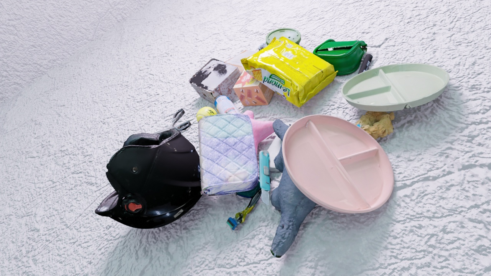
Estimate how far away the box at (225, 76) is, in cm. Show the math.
Opposite edges: (189, 82), (254, 51)
True size ≈ 24.6 cm
Size in the image = √((254 − 189)² + (82 − 51)²) = 72 px
Focal length ≈ 350 px
Depth = focal length × true size / size in the image = 350 × 24.6 / 72 = 119.6 cm
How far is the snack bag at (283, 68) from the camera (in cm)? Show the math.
Opposite edges: (241, 60), (336, 72)
True size ≈ 27.1 cm
Size in the image = √((336 − 241)² + (72 − 60)²) = 96 px
Depth = focal length × true size / size in the image = 350 × 27.1 / 96 = 98.8 cm
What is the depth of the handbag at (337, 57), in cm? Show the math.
Opposite edges: (312, 52), (365, 52)
True size ≈ 15.2 cm
Size in the image = 365 − 312 = 53 px
Depth = focal length × true size / size in the image = 350 × 15.2 / 53 = 100.4 cm
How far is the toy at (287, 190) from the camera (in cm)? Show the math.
Opposite edges: (280, 120), (280, 257)
True size ≈ 29.3 cm
Size in the image = 257 − 120 = 137 px
Depth = focal length × true size / size in the image = 350 × 29.3 / 137 = 74.9 cm
